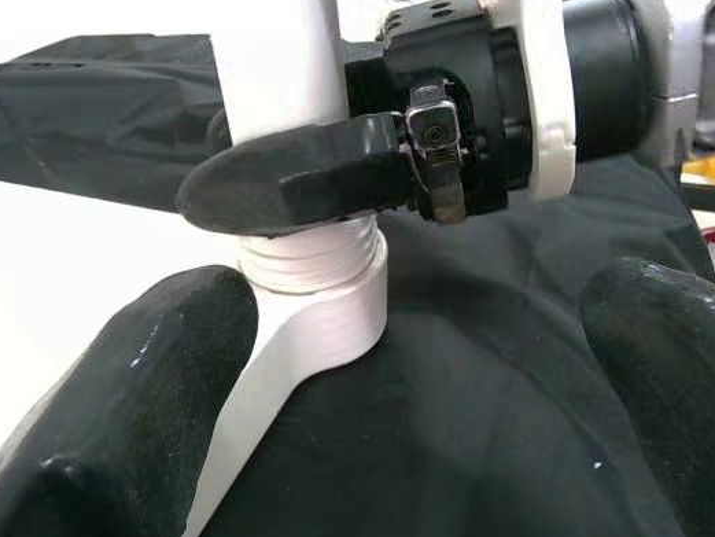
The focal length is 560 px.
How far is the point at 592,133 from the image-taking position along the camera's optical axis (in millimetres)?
144

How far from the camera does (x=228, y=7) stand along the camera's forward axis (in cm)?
13.6

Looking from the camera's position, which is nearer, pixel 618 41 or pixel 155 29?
pixel 618 41

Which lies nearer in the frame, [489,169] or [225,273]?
[225,273]

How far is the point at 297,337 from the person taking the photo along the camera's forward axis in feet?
0.580

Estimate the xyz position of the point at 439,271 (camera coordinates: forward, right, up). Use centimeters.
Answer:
(22.8, 3.3, -0.1)

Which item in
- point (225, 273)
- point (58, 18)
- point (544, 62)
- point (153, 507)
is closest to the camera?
point (153, 507)

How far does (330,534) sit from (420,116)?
0.348ft

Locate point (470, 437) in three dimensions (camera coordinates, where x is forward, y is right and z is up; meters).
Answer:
(0.163, 0.033, -0.050)

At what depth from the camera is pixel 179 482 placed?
0.071 meters

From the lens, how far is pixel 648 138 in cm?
14.5

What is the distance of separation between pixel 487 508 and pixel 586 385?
0.054 metres

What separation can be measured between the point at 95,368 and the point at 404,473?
11.0 centimetres

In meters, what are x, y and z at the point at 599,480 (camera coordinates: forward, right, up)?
(0.147, 0.064, -0.056)

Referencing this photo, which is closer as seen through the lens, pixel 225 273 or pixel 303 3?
pixel 225 273

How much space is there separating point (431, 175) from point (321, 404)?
0.272ft

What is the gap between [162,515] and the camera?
6.6 cm

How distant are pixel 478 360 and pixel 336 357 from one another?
4.8 centimetres

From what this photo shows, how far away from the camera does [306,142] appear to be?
13.7cm

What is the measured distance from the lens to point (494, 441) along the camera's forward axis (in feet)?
0.529

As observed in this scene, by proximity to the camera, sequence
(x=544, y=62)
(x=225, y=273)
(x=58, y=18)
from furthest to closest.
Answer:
(x=58, y=18) > (x=544, y=62) > (x=225, y=273)

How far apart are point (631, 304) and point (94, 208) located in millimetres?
225

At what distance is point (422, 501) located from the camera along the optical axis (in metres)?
0.148
